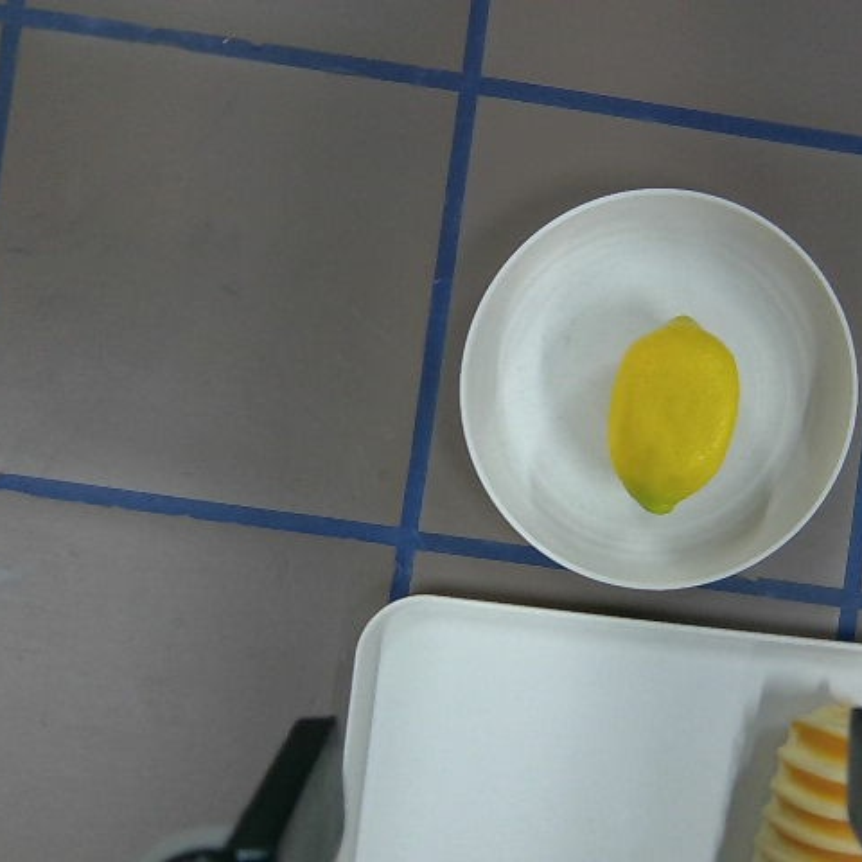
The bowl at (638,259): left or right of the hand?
right
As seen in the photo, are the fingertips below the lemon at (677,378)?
yep
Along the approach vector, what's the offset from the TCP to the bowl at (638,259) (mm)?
289 mm
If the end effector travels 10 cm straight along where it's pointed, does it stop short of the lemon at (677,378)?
yep
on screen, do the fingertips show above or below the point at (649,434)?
below
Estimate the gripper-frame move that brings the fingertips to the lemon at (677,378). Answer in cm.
5.6 cm to the right, 5.7 cm up and 23.2 cm forward
